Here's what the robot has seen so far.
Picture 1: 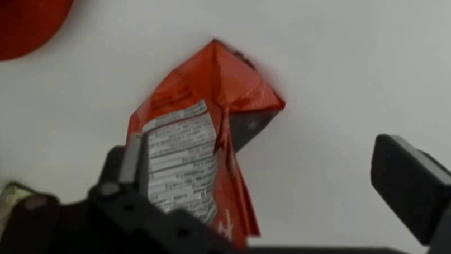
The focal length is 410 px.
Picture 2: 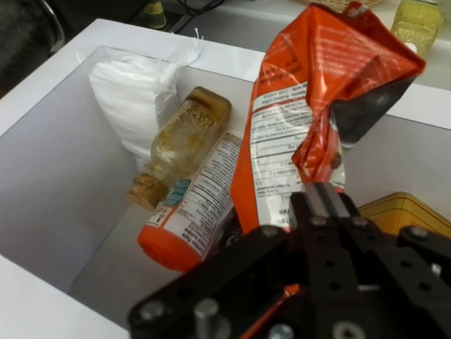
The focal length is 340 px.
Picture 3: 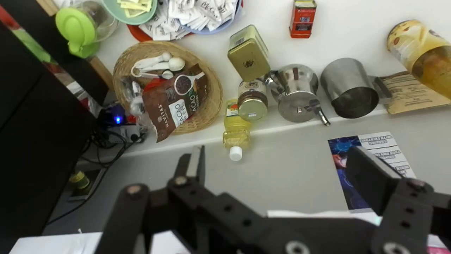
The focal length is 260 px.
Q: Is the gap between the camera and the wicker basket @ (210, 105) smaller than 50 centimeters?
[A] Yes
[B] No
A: B
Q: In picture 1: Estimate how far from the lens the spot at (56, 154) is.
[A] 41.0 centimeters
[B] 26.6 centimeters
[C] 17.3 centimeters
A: A
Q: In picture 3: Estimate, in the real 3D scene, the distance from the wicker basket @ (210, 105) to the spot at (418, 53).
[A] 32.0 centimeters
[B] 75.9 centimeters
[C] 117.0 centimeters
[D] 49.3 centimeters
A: D
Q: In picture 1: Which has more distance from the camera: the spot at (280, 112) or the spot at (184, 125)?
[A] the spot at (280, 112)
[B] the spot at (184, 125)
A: A
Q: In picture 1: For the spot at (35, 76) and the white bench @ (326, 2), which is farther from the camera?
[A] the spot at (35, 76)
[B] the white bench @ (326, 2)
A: A
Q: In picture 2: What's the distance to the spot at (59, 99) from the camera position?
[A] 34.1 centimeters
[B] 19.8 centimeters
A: A
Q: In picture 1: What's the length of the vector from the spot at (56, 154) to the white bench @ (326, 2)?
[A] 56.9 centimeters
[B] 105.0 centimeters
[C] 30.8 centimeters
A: C
